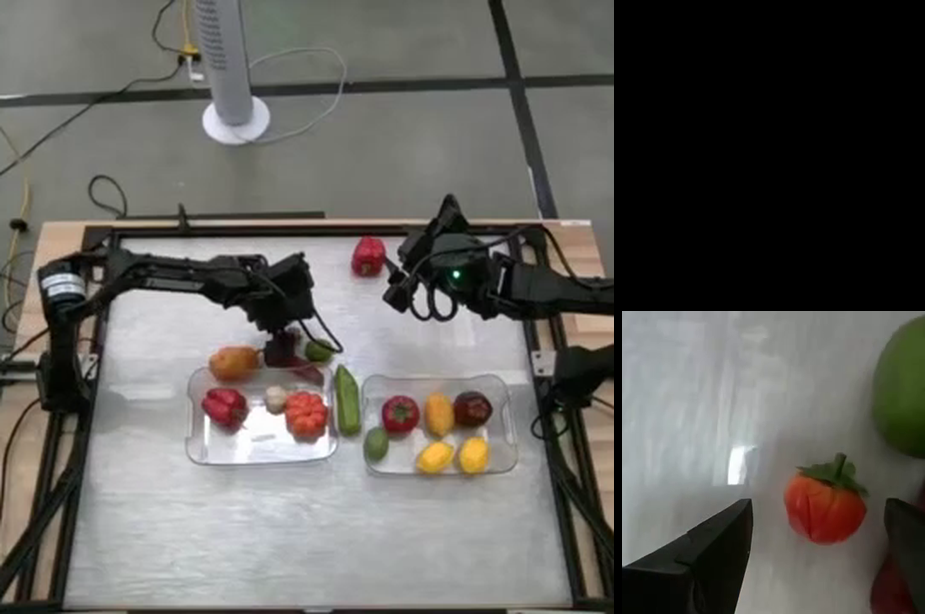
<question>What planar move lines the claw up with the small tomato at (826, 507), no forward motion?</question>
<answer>Right: 0.1 cm, then up: 0.9 cm.</answer>
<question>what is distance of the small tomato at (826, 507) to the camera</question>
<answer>9.6 cm.</answer>
